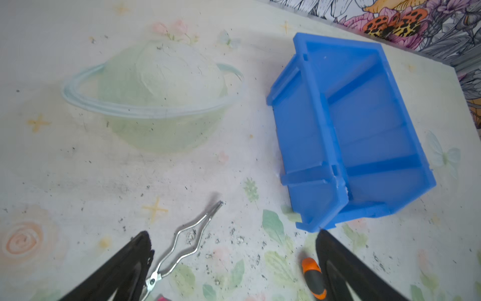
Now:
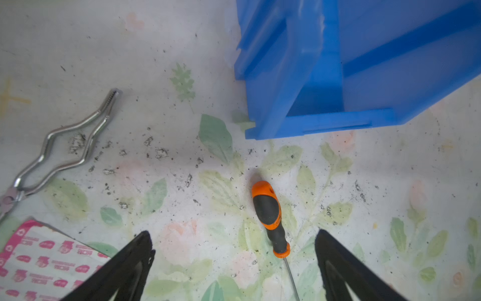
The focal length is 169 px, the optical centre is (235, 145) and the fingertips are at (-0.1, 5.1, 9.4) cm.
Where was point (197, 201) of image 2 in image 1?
[264, 276]
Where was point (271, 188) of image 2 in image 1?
[316, 263]
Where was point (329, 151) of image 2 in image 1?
[349, 230]
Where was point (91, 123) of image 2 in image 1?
[200, 221]
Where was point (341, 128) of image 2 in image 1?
[357, 219]
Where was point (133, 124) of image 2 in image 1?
[223, 220]
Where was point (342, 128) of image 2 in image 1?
[357, 219]
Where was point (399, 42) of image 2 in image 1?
[380, 164]
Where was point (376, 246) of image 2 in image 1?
out of view
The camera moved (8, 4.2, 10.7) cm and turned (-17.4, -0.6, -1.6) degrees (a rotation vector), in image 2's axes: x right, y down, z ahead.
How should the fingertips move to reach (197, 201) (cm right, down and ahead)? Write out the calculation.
In image 1: (264, 276)
Lens distortion: small
Corrected for the turn = (264, 276) rotated by (17.4, 0.6, 1.6) degrees = (259, 209)
Disparity in x = 259 - 197 = 62 px
Pixels from centre = 259 - 235 = 24 px
Depth = (focal length * move right - pixels from centre * move ahead) / disparity = (169 * 8 - 24 * 10.7) / 62 = (1352 - 256.8) / 62 = 1095.2 / 62 = 17.7 cm
Right of the camera ~ -4.0 cm
Down from the camera ~ 5.4 cm
From the fingertips = (right, down, depth) - fingertips = (-4.0, 5.4, 17.7) - (-0.1, 5.1, 9.4) = (-3.9, 0.3, 8.3) cm
Is that point where the fingertips would close? no
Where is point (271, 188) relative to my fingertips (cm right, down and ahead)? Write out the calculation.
In image 1: (316, 263)
Lens distortion: small
Corrected for the turn = (316, 263) rotated by (17.4, 0.6, 1.6) degrees = (304, 201)
Disparity in x = 304 - 271 = 33 px
Pixels from centre = 304 - 235 = 69 px
Depth = (focal length * move right - pixels from centre * move ahead) / disparity = (169 * 8 - 69 * 10.7) / 33 = (1352 - 738.3) / 33 = 613.7 / 33 = 18.6 cm
Right of the camera ~ 3.9 cm
Down from the camera ~ 4.3 cm
From the fingertips = (right, down, depth) - fingertips = (3.9, 4.3, 18.6) - (-0.1, 5.1, 9.4) = (4.0, -0.8, 9.2) cm
Is that point where the fingertips would close? no
